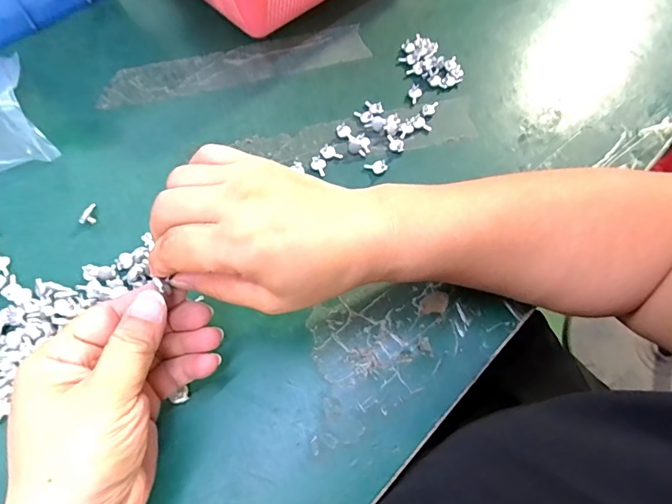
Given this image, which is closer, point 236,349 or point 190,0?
point 236,349

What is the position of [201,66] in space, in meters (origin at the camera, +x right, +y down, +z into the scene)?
(-0.116, -0.160, 0.380)

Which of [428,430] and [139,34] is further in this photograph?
[139,34]

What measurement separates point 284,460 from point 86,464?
10.5 centimetres

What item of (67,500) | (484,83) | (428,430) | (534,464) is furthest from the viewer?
(484,83)

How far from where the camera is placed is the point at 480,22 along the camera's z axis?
0.417m

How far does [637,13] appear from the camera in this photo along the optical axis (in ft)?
1.367

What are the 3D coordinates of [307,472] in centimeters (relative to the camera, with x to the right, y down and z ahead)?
(-1.6, 12.3, 24.5)

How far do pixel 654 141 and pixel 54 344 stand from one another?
0.432m

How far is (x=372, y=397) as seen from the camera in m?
0.262

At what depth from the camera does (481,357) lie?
0.276 m

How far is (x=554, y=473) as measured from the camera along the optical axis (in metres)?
0.190

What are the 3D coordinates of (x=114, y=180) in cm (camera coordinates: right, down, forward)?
(-16.5, -5.3, 32.8)

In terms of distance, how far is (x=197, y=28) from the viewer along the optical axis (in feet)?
1.320

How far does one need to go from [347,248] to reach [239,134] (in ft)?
0.606

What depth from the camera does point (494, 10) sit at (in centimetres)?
42.5

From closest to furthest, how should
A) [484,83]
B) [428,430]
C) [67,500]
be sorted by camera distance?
[67,500]
[428,430]
[484,83]

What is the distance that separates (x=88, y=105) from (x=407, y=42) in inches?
10.87

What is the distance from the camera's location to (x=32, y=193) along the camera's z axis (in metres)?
0.323

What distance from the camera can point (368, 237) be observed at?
216mm

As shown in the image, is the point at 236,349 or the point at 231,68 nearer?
the point at 236,349

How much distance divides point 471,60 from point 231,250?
308 millimetres

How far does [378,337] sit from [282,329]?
0.061 metres
